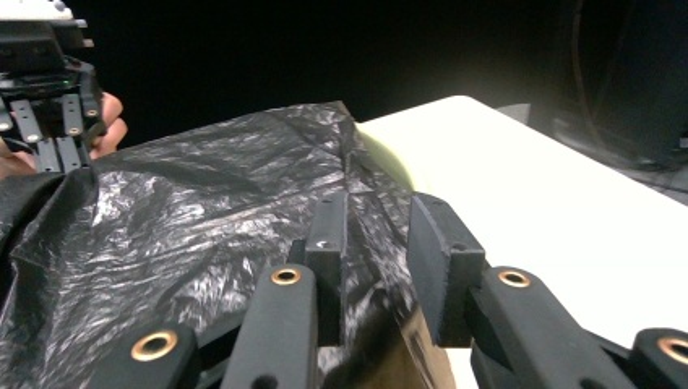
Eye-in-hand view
<question>Work out how far the spot at pixel [657, 153] is from the spot at pixel [268, 83]. In centimetres, please. Round it.</question>
<answer>About 149 cm, straight-line.</answer>
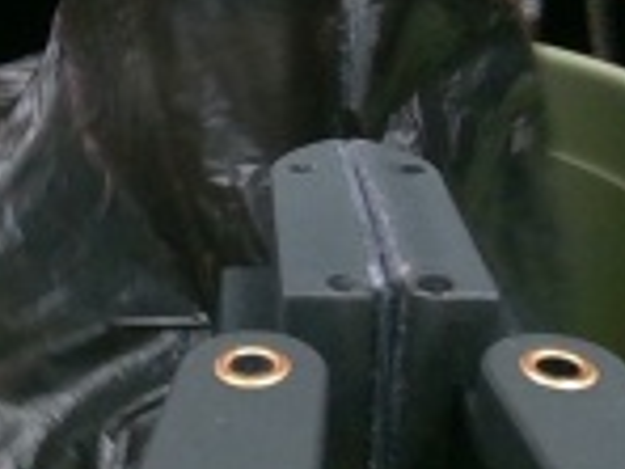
<question>Work out how far the spot at pixel [339, 19] is from the spot at pixel [183, 411]. In centimetres, please. Round it.</question>
<answer>About 10 cm, straight-line.</answer>
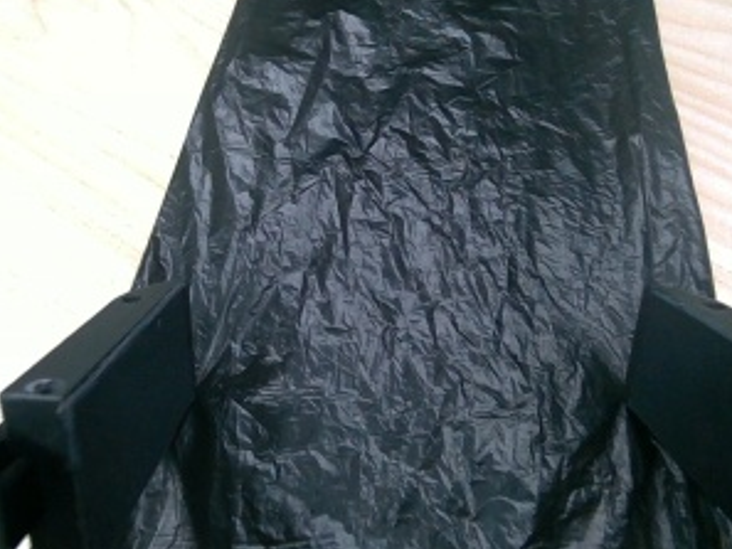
<question>Work out how far the spot at pixel [634, 48] is from the spot at pixel [237, 158]. In centimetres, please. Round it.</question>
<answer>About 11 cm, straight-line.</answer>
